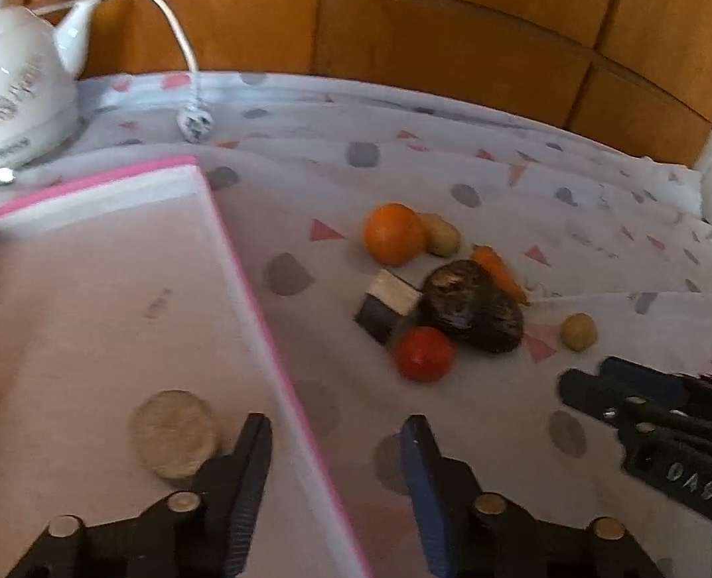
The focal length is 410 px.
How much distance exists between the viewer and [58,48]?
262mm

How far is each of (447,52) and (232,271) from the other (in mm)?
427

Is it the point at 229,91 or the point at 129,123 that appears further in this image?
the point at 229,91

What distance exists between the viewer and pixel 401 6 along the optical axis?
404 millimetres

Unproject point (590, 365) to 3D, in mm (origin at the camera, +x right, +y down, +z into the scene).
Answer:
(160, 49, 241)

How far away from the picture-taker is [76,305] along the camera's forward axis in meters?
0.194

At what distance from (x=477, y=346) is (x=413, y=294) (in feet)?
0.177

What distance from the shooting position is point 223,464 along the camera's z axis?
0.284 feet

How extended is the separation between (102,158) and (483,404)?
34.3 centimetres

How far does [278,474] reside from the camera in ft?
0.507

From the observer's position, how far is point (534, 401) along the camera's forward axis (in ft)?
0.693

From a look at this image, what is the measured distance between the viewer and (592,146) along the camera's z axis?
537mm

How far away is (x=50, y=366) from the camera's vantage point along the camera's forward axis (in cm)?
16.5

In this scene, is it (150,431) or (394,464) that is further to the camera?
(394,464)

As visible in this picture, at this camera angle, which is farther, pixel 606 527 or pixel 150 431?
pixel 150 431

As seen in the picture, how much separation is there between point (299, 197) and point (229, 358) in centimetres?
15.3

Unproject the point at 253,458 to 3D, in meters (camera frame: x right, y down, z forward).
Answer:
(-0.025, 0.042, 0.092)

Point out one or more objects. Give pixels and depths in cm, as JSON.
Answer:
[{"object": "patterned cloth", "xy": [569, 213], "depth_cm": 39.0}, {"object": "pink-rimmed tray", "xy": [172, 330], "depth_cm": 19.6}]
